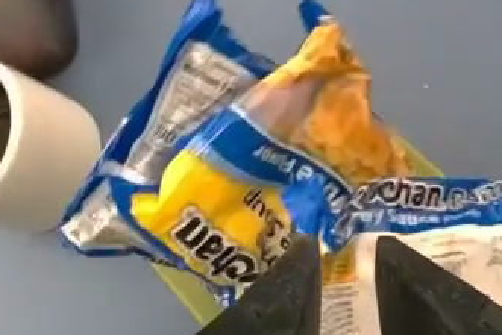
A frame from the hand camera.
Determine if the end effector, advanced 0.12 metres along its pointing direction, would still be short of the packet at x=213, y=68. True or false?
false

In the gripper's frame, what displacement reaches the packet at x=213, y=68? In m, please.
Shift 0.045 metres left, 0.028 metres up and 0.092 metres forward.

